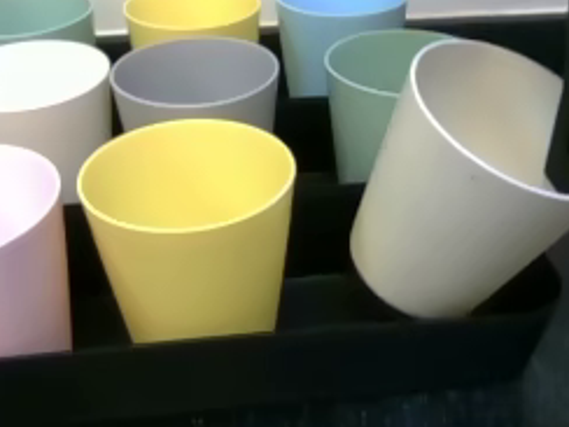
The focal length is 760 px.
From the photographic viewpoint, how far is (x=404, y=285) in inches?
10.84

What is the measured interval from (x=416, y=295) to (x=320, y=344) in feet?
0.133

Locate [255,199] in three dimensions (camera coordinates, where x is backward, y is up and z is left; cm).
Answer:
(-28.8, 0.5, 1.1)

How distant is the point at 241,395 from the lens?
277mm

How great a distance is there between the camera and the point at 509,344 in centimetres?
27.5

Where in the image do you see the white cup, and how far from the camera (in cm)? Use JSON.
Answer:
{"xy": [455, 206], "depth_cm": 24.0}

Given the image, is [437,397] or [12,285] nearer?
[12,285]

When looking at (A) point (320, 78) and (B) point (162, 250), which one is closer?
(B) point (162, 250)

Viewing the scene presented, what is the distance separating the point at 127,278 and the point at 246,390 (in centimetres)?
6.1

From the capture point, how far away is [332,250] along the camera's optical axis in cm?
33.8

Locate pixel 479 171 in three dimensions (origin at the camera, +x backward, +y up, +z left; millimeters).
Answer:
(-227, 13, -59)

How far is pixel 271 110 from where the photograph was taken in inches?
13.56

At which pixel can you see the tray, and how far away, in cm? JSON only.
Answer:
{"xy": [255, 374], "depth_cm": 27.1}

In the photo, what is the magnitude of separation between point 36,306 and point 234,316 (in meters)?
0.067

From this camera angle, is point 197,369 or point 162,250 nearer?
point 162,250

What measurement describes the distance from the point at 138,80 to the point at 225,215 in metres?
0.101

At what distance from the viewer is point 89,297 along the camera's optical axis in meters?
0.333

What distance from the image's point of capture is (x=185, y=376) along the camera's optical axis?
10.46 inches

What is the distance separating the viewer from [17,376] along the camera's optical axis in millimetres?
255
